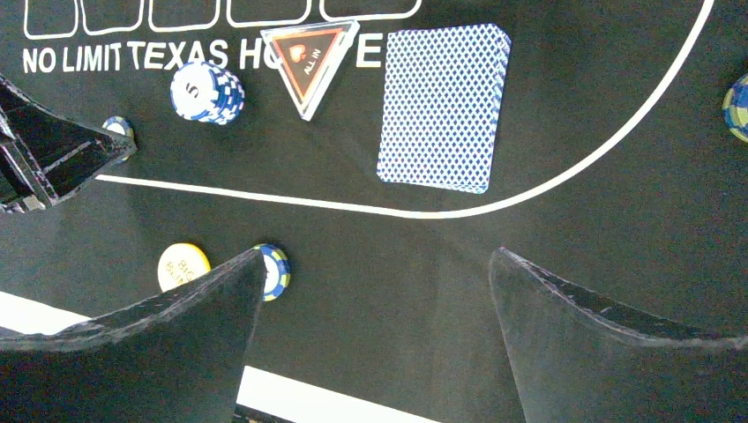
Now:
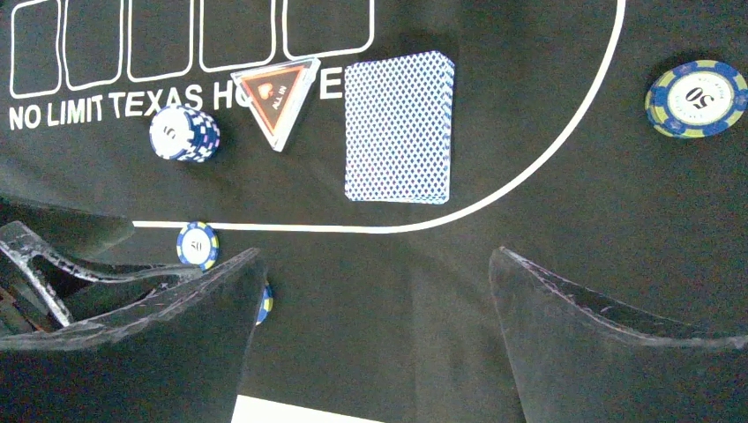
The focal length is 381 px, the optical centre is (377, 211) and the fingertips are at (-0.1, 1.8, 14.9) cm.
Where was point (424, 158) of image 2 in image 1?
[468, 142]
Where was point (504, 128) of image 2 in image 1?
[559, 116]
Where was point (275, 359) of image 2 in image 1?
[289, 337]
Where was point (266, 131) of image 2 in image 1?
[295, 97]
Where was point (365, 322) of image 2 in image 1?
[386, 307]
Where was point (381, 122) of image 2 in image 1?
[423, 99]
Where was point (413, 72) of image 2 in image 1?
[464, 46]
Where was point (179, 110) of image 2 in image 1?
[203, 67]
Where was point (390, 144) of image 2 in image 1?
[431, 123]
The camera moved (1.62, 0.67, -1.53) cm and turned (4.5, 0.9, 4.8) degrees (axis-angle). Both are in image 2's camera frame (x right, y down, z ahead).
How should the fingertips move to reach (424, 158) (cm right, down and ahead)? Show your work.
In image 1: (468, 142)
Lens distortion: small
Without the rotation = (468, 142) rotated by (-4.5, -0.9, -4.8) degrees = (456, 166)
Disparity in x = 456 - 424 = 32 px
Pixels from centre = 456 - 377 = 79 px
Depth = (focal length * move right - pixels from centre * move ahead) / disparity = (381 * 1.62 - 79 * (-1.53)) / 32 = (617.22 - (-120.87)) / 32 = 738.09 / 32 = 23.1 cm
Right of the camera = (x - centre x) * depth / focal length = (424 - 377) * 23.1 / 381 = 2.8 cm
Down from the camera = (y - centre y) * depth / focal length = (158 - 211) * 23.1 / 381 = -3.2 cm
From the fingertips = (right, down, depth) - fingertips = (2.8, -3.2, 23.1) - (-0.1, 1.8, 14.9) = (2.9, -5.0, 8.2) cm
If I closed now, would that point be between the fingertips? no
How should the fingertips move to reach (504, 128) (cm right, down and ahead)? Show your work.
In image 1: (559, 116)
Lens distortion: small
Without the rotation = (559, 116) rotated by (-4.5, -0.9, -4.8) degrees = (541, 134)
Disparity in x = 541 - 504 = 37 px
Pixels from centre = 541 - 377 = 164 px
Depth = (focal length * move right - pixels from centre * move ahead) / disparity = (381 * 1.62 - 164 * (-1.53)) / 37 = (617.22 - (-250.92)) / 37 = 868.14 / 37 = 23.5 cm
Right of the camera = (x - centre x) * depth / focal length = (504 - 377) * 23.5 / 381 = 7.8 cm
Down from the camera = (y - centre y) * depth / focal length = (128 - 211) * 23.5 / 381 = -5.1 cm
From the fingertips = (right, down, depth) - fingertips = (7.8, -5.1, 23.5) - (-0.1, 1.8, 14.9) = (7.9, -6.9, 8.6) cm
If I closed now, would that point be between the fingertips? no
